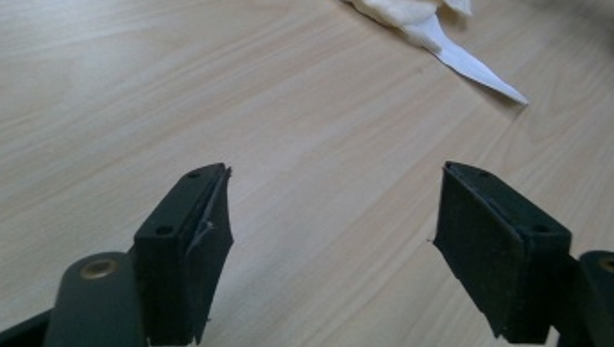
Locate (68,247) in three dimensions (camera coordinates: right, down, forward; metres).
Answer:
(-0.088, 0.027, 0.141)

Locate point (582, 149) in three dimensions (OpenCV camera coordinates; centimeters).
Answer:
(17.8, -1.6, 25.3)

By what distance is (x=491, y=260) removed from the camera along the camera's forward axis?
7.9cm

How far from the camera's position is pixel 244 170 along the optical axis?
0.584ft

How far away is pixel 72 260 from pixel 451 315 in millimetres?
152

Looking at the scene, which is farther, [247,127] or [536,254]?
[247,127]

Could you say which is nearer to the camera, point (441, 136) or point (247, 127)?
point (247, 127)

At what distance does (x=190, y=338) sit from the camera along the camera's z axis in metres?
0.074

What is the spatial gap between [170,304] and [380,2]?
25.3 centimetres

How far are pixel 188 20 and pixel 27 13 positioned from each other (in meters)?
0.080

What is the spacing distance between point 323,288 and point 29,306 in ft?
0.342

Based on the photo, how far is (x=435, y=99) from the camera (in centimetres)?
24.2

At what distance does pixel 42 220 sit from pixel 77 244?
0.017 meters

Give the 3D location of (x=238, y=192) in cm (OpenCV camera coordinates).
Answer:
(-3.0, 0.8, 17.2)

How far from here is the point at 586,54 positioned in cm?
32.7

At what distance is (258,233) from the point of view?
0.164m

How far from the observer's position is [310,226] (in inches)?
6.78

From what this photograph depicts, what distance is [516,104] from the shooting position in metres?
0.261

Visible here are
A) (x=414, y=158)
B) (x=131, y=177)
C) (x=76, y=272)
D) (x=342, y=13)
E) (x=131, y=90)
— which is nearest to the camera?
(x=76, y=272)

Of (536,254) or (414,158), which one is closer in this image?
(536,254)

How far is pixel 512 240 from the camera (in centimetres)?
7.2

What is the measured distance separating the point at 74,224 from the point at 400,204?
0.466 ft

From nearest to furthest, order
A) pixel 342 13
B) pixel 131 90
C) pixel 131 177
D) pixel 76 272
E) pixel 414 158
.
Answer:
pixel 76 272 < pixel 131 177 < pixel 131 90 < pixel 414 158 < pixel 342 13
